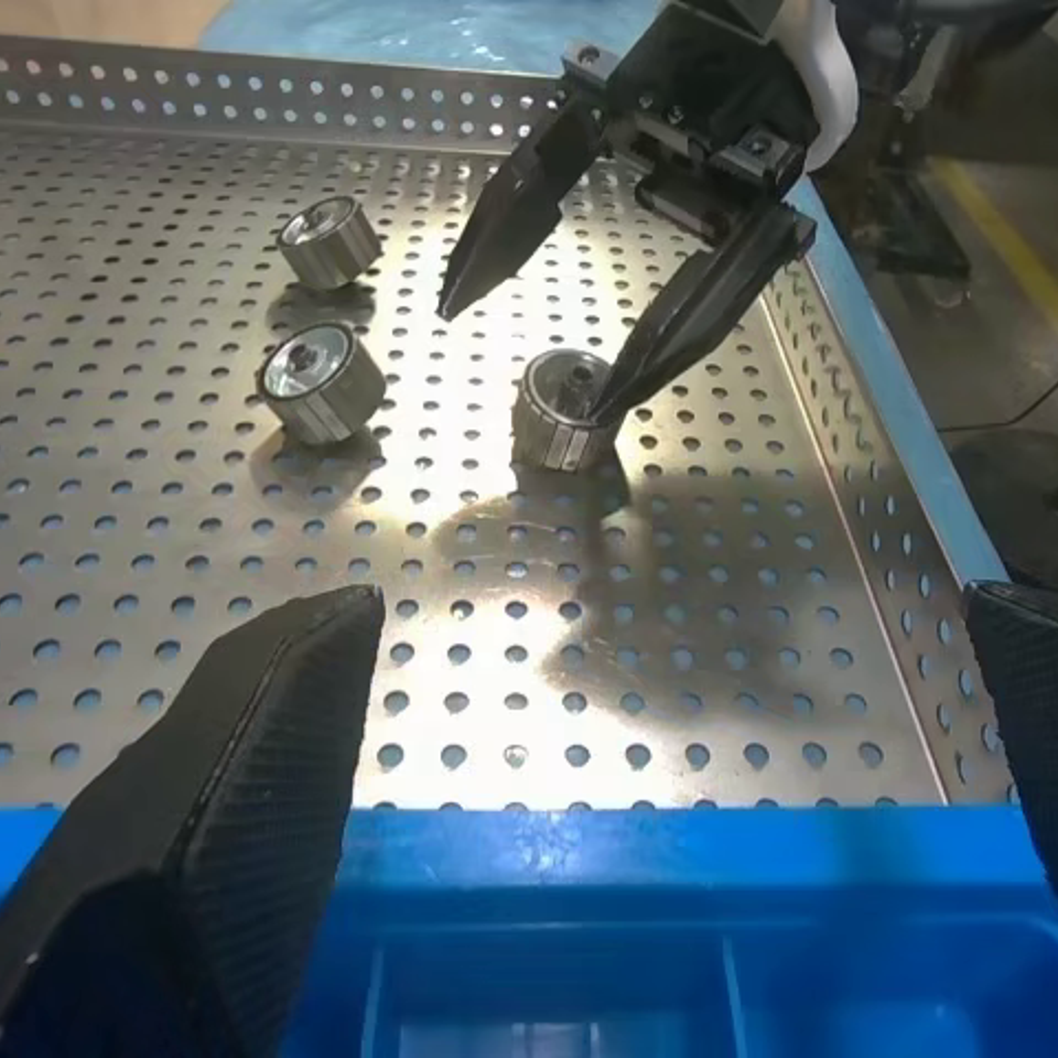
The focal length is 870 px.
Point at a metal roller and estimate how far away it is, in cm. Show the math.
Pixel: (320, 380)
Edge pixels: (288, 339), (357, 431)
Size in the image = √((357 - 288)² + (431 - 339)²) = 115 px
Physical size ≈ 3.8 cm
Depth = focal length · physical size / size in the image = 870 · 3.8 / 115 = 28.7 cm
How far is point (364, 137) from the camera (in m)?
0.432
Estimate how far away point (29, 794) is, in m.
0.191
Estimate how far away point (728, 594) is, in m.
0.252
